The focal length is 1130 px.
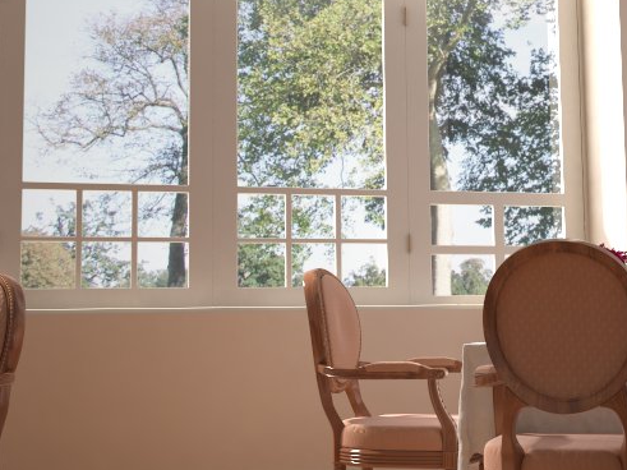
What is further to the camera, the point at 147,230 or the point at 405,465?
the point at 147,230

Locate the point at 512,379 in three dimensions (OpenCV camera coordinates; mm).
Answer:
(476, 346, 2684)

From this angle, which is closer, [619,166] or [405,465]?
[405,465]

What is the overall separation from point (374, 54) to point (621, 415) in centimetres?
261

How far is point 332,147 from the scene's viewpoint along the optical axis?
4.79 meters

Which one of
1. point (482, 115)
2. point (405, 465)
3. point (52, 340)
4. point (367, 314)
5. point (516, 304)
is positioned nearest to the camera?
point (516, 304)

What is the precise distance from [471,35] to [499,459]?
8.66 feet

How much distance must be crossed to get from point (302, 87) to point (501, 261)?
1.15 metres

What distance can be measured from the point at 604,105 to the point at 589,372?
2.51 meters

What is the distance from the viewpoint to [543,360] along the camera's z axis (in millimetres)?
2674

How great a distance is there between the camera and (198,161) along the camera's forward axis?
464 centimetres

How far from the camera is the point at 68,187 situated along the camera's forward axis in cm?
452

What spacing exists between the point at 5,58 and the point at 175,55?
655 mm

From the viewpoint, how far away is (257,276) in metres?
4.67

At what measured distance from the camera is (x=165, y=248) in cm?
460

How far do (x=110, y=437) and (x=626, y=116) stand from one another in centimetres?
247

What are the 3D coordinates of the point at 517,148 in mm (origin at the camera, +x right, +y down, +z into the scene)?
(911, -384, 4985)

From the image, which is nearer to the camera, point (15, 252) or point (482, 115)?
point (15, 252)

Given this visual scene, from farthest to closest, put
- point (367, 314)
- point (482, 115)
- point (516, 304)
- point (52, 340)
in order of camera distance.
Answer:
point (482, 115) > point (367, 314) > point (52, 340) > point (516, 304)

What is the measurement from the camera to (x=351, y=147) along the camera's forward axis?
15.8ft

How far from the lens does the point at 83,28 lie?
4.59 metres

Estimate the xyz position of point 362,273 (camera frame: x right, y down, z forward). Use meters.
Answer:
(0.21, 0.16, 4.77)

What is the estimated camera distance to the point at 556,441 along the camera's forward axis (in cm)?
287
